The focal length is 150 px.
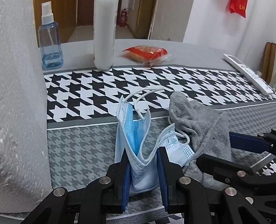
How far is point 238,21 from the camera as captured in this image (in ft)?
3.575

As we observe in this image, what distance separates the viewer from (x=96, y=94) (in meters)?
0.209

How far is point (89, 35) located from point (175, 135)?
293.4 cm

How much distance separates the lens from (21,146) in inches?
2.84

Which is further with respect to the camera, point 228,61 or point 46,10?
point 228,61

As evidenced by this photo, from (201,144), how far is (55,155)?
154 millimetres

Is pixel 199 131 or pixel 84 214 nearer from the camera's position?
pixel 84 214

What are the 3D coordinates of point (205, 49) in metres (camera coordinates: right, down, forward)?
(0.218, -0.204, 0.429)

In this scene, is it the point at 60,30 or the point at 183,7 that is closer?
the point at 183,7

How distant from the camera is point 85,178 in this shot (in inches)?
4.94

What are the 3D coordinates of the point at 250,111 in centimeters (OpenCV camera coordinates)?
(21.0, -0.1, 22.9)

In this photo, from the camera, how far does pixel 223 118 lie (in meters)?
0.167

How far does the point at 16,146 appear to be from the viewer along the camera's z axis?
2.57 inches

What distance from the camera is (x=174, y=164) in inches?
3.75

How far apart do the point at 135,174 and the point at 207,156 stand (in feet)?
0.220

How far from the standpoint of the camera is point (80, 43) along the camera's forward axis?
13.53 inches

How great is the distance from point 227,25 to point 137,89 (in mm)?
1497
